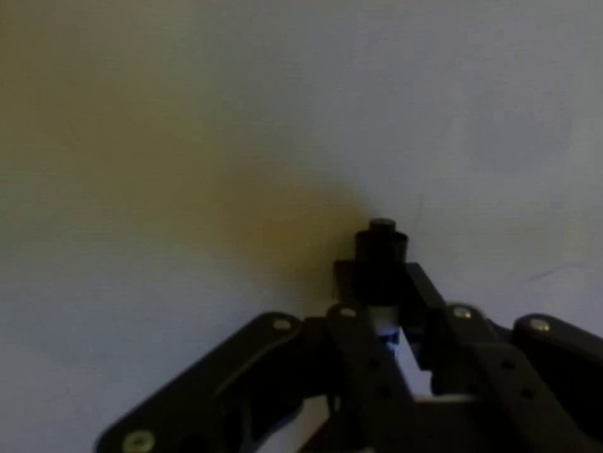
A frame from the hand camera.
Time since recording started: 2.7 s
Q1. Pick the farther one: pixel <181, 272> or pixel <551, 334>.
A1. pixel <181, 272>

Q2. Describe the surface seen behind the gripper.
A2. It is a plain, pale greyish surface with a few faint marks.

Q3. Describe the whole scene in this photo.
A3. A dark mechanical gripper with visible screws reaches in from the bottom of the view, with a black-ended cylindrical object between its jaws. Behind it is a plain, pale surface that is mostly bare, with a soft shadow near the gripper.

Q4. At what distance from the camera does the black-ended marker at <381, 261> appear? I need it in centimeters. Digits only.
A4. 15.1

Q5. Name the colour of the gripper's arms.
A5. The gripper's arms are black.

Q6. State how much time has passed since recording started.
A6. 2.7 seconds have passed since recording started.

